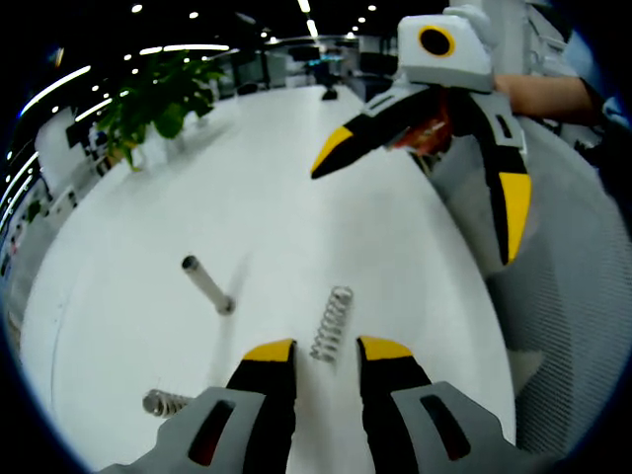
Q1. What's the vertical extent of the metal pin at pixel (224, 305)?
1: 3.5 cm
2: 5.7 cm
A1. 2

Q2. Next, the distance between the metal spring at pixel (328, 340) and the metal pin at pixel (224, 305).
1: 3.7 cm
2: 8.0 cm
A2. 2

